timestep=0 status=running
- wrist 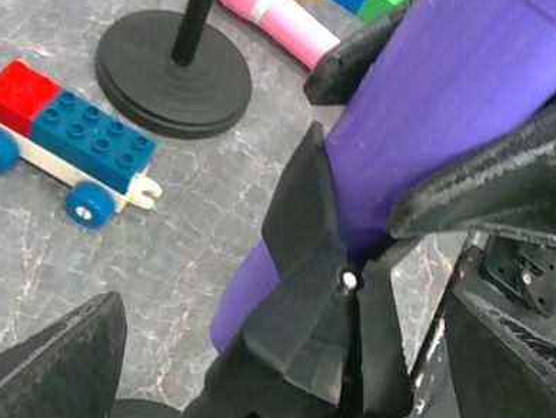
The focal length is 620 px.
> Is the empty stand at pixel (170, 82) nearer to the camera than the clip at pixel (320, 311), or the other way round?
clip
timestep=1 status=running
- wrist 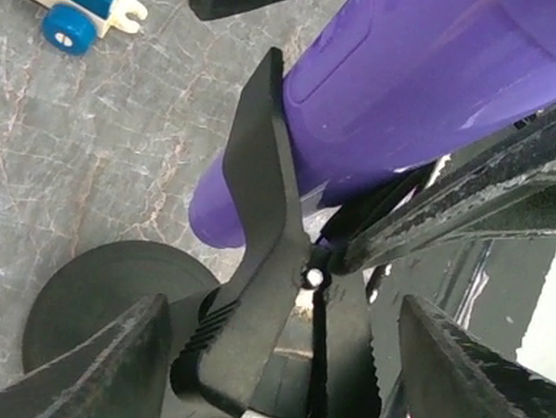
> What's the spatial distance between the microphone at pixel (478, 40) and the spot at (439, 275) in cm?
33.6
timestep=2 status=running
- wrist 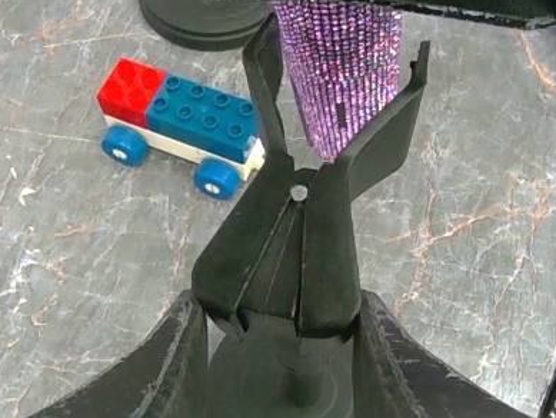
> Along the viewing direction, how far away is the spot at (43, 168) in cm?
39.9
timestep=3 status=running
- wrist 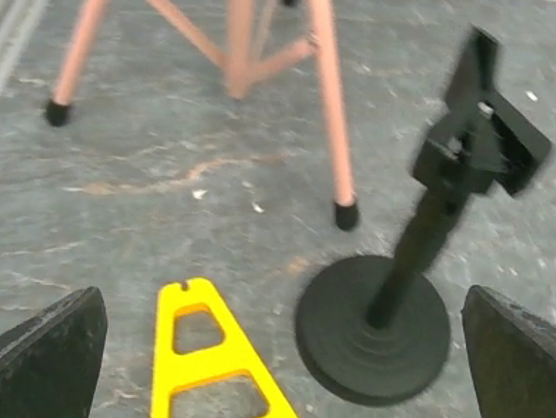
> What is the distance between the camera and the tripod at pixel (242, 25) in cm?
45.4
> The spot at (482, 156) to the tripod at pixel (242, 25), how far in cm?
26.5
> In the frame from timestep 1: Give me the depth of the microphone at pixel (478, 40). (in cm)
8.3
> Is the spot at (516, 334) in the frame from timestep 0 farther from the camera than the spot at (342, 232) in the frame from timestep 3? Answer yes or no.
No.
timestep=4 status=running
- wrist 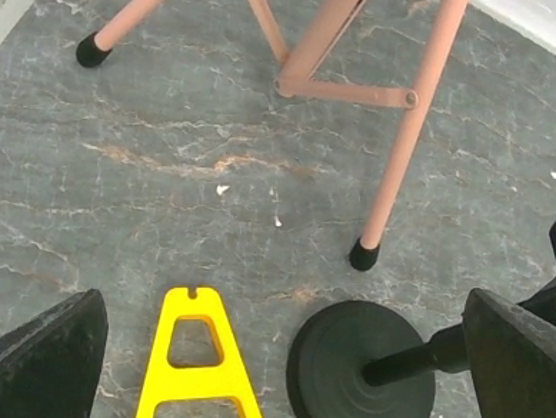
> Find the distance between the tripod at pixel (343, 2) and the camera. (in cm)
38.9
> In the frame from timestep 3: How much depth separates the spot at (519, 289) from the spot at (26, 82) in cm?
7.2
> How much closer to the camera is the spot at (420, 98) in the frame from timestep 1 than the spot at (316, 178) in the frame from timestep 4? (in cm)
38.5
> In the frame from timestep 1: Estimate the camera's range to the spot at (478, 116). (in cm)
9.9
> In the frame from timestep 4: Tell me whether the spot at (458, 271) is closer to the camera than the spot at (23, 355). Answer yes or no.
No.
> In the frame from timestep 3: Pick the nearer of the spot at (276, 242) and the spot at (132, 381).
spot at (132, 381)
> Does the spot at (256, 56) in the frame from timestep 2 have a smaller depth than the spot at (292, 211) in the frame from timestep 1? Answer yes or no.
No.
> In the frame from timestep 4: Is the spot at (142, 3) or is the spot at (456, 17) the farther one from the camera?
spot at (142, 3)
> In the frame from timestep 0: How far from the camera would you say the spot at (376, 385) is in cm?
13.0
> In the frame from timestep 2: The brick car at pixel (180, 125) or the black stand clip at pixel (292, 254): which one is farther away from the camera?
brick car
